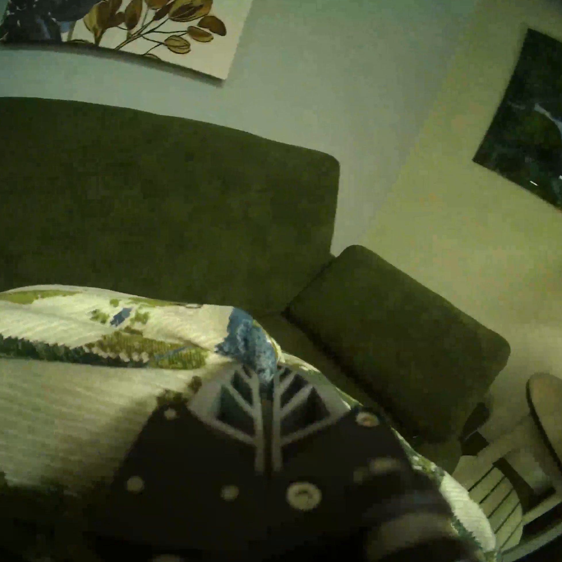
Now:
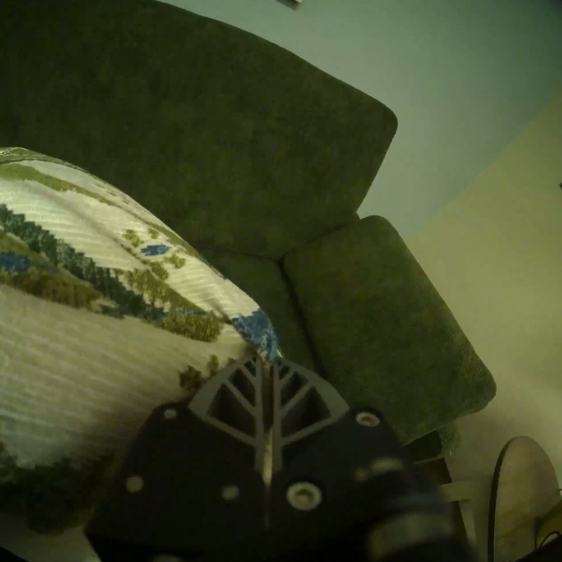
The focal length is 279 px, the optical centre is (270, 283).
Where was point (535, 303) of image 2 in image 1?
[491, 264]
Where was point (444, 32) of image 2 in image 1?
[347, 68]
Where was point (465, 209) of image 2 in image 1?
[399, 210]
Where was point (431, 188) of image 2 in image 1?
[366, 202]
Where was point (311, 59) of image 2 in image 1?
[246, 127]
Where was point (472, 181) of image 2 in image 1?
[396, 184]
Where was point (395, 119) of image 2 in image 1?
[337, 163]
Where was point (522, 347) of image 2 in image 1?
[496, 304]
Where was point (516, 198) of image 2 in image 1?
[440, 185]
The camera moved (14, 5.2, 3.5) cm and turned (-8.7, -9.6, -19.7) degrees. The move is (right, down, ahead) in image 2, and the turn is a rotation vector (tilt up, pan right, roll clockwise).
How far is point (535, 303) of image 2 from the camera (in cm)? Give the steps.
Same point in image 1: (491, 264)
Lens distortion: too large to triangulate
Depth: about 102.9 cm
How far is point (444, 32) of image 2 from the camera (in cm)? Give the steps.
Same point in image 1: (347, 68)
Lens distortion: too large to triangulate
Depth: about 70.5 cm
